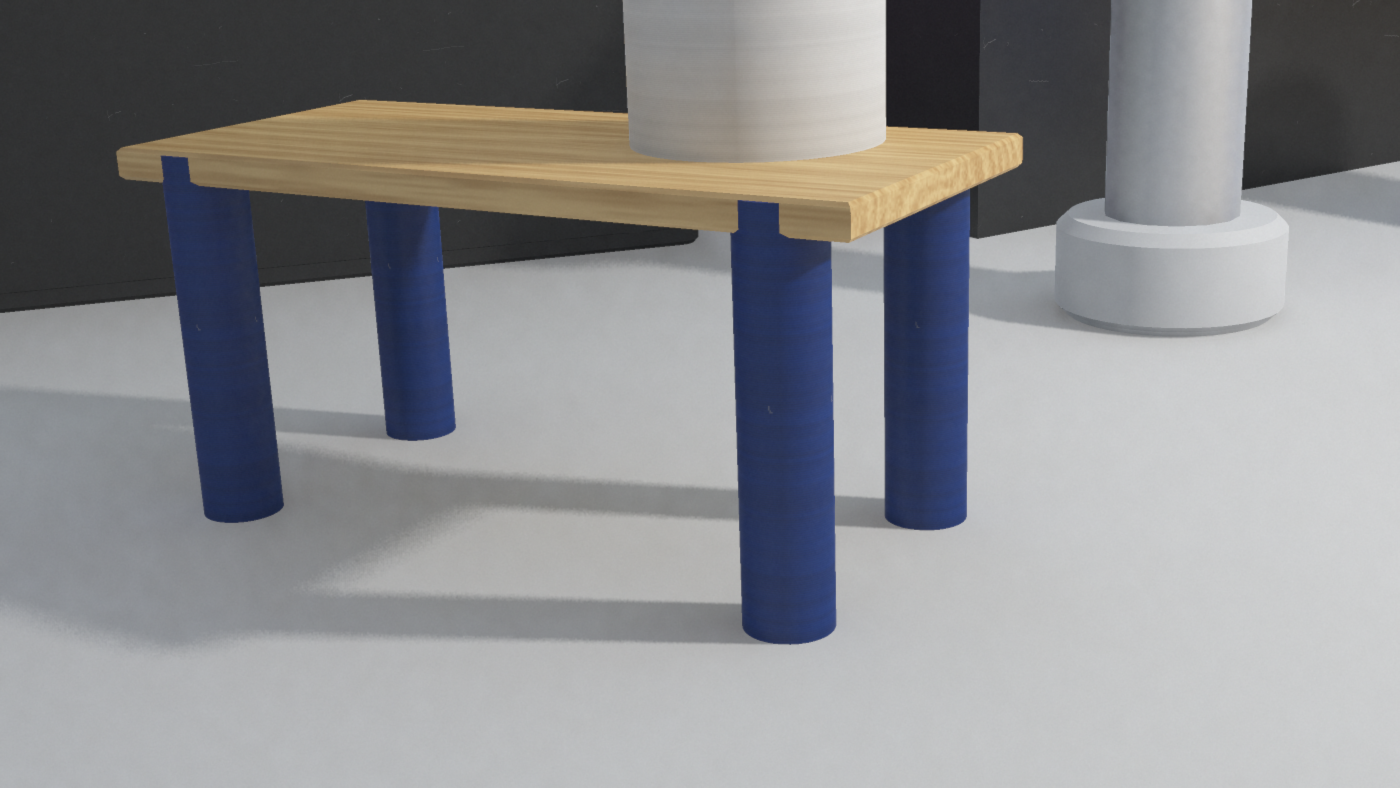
From where the picture was taken, point 956,731 is about 33 cm away.
From where the picture was taken, point 181,364 is about 60 cm away.
In camera coordinates, point 432,318 has a depth of 50 cm.
The real-world distance between point 339,378 and point 432,318 is approximately 9 cm.
